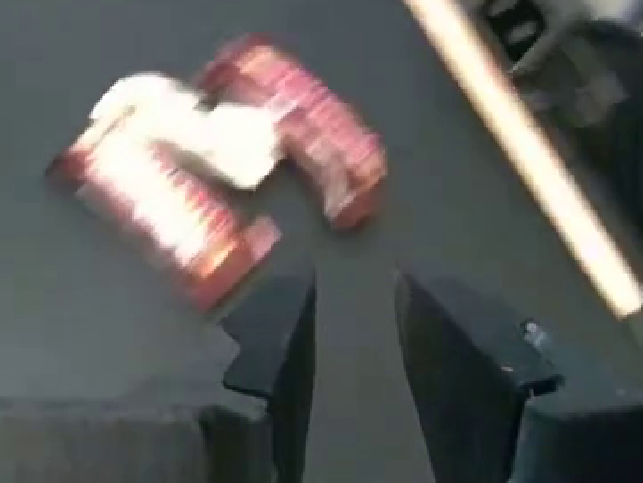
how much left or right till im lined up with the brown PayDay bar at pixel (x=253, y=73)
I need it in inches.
left 1.3
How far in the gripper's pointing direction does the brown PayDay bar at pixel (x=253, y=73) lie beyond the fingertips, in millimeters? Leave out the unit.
150
